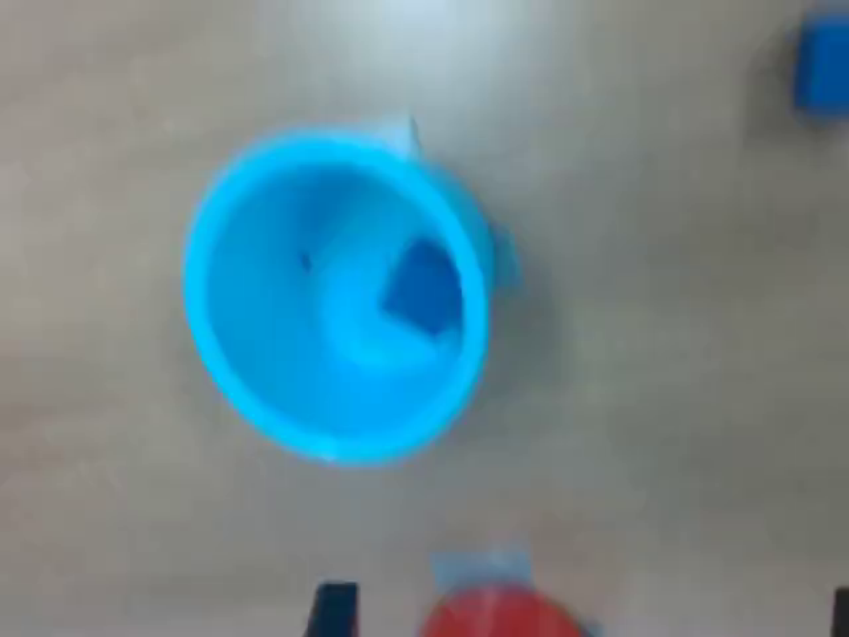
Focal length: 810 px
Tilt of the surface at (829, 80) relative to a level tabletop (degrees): 1°
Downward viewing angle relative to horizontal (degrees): 69°
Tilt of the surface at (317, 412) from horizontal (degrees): 88°
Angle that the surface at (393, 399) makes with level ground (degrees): 87°
